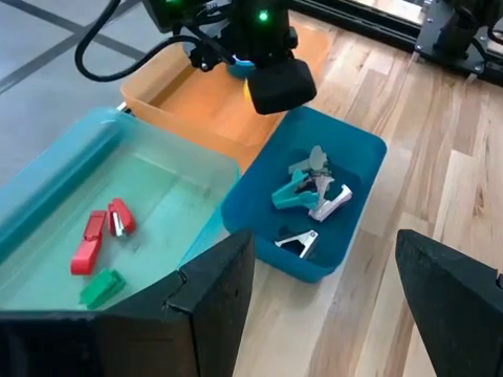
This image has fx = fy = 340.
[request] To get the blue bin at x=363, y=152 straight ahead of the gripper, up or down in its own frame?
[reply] To aim directly at the blue bin at x=363, y=152, the end effector must shift, in its own frame, down.
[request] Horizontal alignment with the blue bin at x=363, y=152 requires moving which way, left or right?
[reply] In the photo, the blue bin at x=363, y=152 is found to the right of the gripper.
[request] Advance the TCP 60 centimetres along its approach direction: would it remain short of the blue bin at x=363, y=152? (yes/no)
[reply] No
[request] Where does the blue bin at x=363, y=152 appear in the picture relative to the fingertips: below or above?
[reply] The blue bin at x=363, y=152 appears above the fingertips in the picture.
